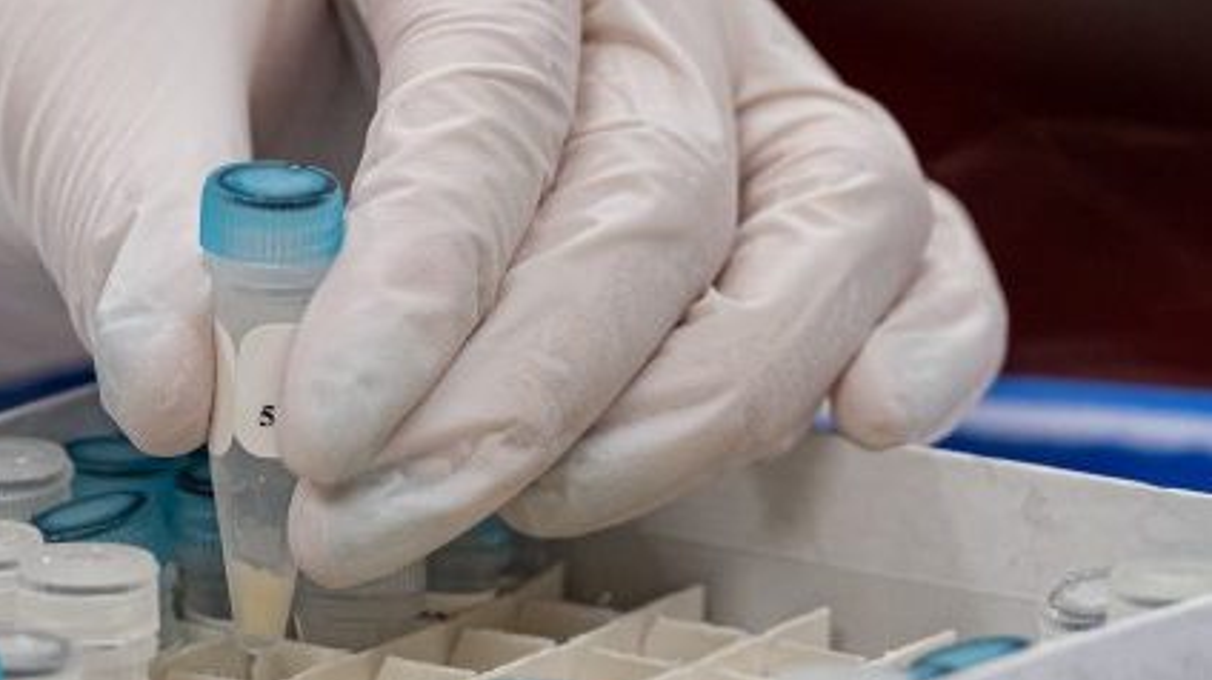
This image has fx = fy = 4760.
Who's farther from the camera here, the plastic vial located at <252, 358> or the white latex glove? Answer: white latex glove
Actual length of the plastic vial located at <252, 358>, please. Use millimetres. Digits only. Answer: 45
